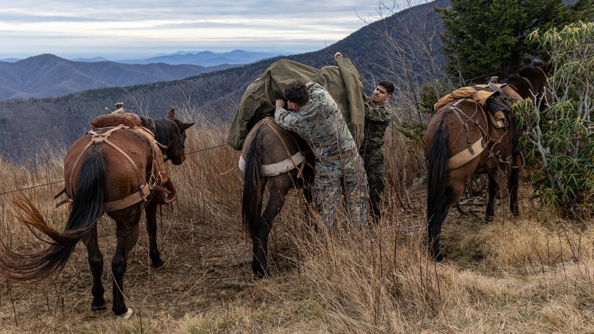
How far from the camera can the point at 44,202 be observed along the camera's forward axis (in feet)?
21.6

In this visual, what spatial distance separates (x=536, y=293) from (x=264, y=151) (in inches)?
99.1

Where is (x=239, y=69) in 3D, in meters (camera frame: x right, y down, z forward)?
(-7.79, -13.28, 56.31)

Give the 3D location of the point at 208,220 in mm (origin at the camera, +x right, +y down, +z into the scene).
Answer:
(-1250, 751, 5820)

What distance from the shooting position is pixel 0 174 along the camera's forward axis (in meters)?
7.96

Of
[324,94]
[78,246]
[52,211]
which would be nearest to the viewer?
[324,94]

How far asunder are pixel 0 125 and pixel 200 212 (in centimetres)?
5425

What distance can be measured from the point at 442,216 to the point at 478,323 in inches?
64.6

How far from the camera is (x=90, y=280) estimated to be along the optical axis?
14.5ft

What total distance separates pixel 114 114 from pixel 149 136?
1.21 ft

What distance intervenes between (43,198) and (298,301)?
5515 mm

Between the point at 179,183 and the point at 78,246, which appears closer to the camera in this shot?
the point at 78,246

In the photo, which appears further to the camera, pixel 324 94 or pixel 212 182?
pixel 212 182

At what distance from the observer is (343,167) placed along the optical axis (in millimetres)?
3867

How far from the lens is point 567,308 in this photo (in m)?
2.74

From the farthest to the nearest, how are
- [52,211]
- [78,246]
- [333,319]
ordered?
[52,211], [78,246], [333,319]

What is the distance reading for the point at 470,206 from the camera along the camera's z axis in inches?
233

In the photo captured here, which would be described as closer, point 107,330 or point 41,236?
point 107,330

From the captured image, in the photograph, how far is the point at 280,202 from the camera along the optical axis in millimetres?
4004

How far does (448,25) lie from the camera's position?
6355 mm

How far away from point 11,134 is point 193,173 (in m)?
49.4

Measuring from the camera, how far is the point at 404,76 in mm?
8367

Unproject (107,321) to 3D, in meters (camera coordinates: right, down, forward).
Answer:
(-1.60, 1.31, 3.49)
